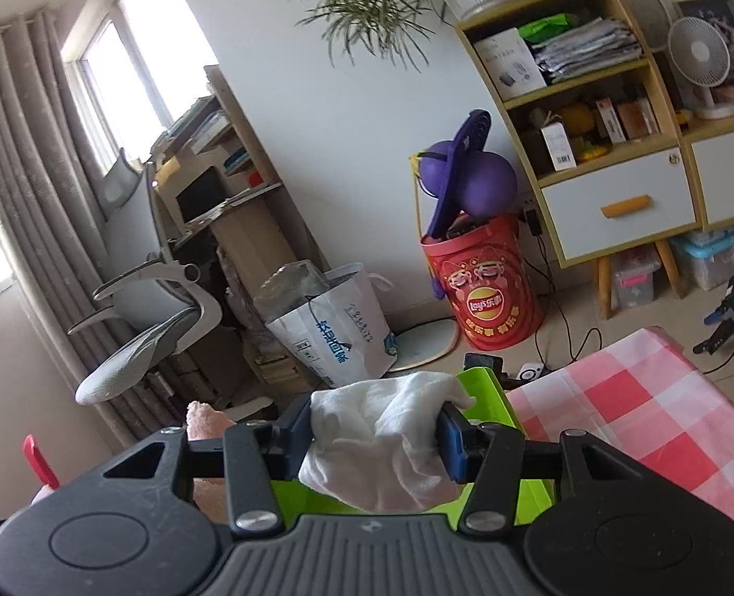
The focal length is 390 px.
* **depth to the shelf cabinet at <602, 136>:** 0.79 metres
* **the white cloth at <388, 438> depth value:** 0.11 metres
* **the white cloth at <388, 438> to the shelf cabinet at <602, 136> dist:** 1.01 metres
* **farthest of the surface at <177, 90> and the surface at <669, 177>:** The surface at <177, 90>
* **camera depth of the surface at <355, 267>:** 1.32 metres
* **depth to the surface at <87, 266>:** 1.37 metres
